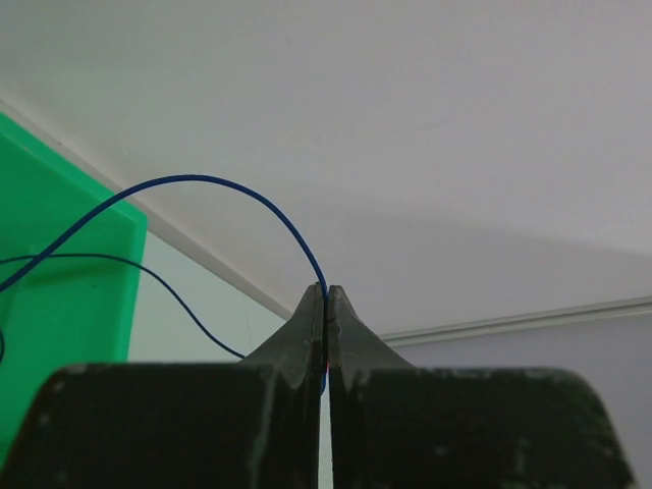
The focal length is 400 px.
Is the point at x=38, y=196 nearer to the point the photo was taken from than the point at x=383, y=274?
A. No
B. Yes
B

Which of these two is further from the camera: the point at x=635, y=254, the point at x=207, y=210?
A. the point at x=207, y=210
B. the point at x=635, y=254
B

Length of the straight line joining the point at x=383, y=274 and the point at x=606, y=306?
A. 0.587 metres
B. 0.361 metres
A

